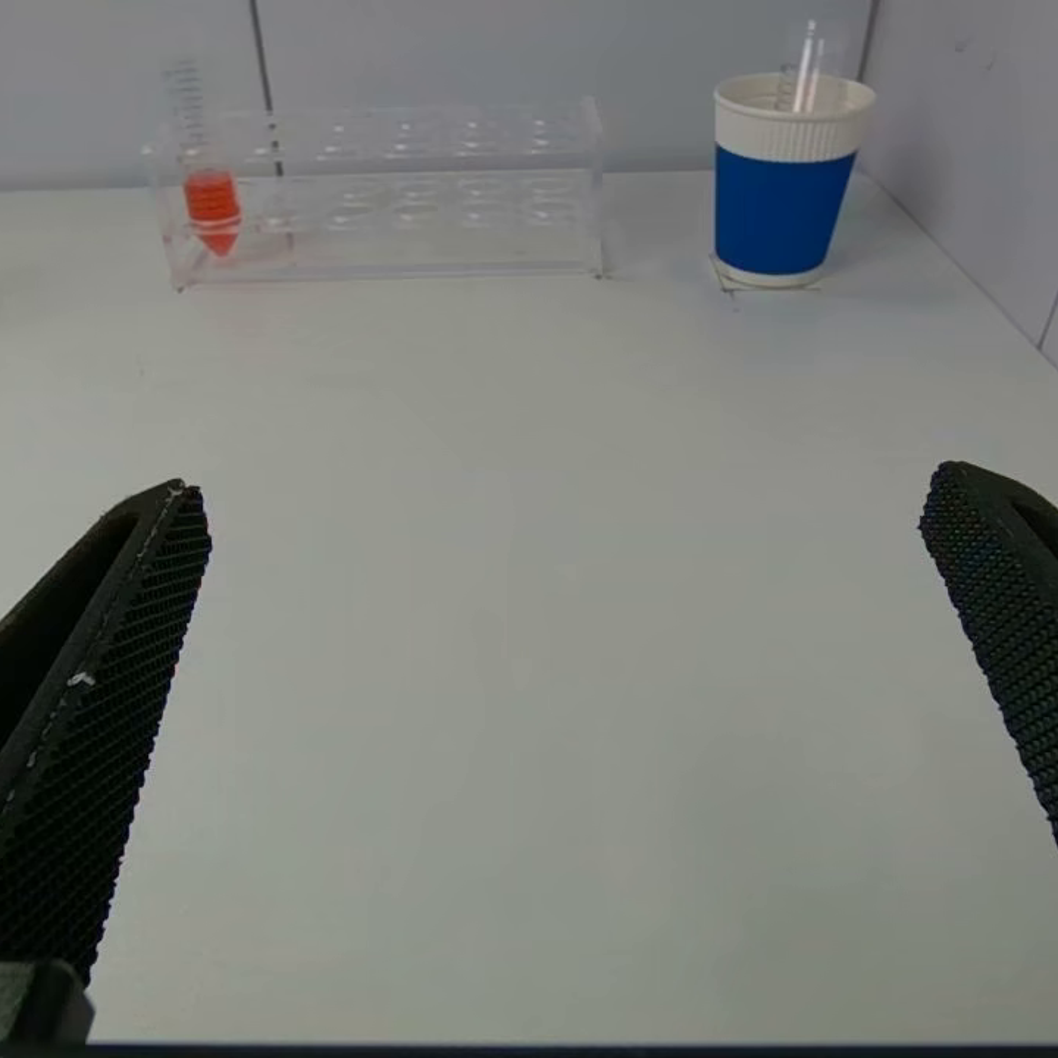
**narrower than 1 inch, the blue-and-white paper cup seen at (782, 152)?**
nope

